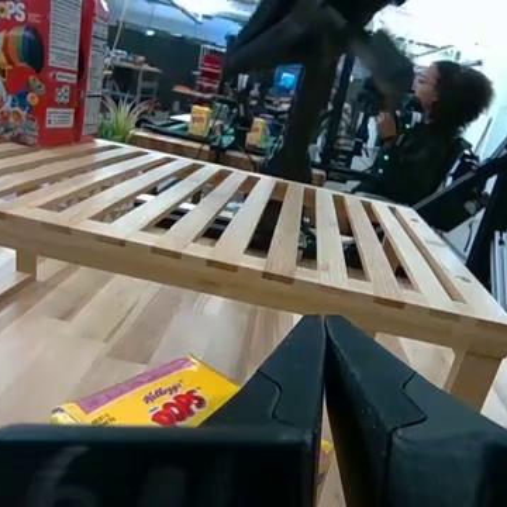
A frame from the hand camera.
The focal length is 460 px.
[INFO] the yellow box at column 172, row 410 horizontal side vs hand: Left
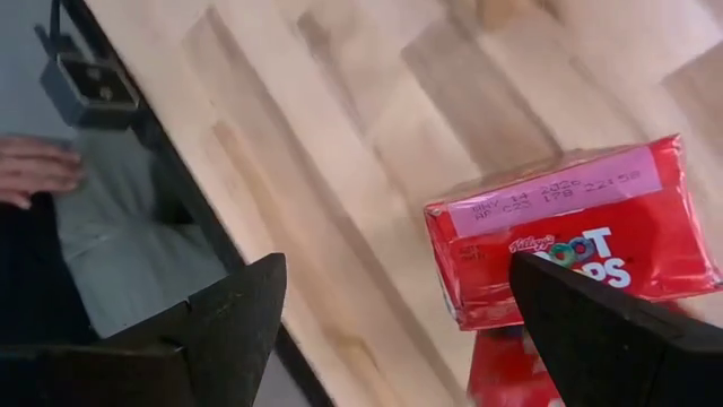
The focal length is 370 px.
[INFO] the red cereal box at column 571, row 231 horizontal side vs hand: Right
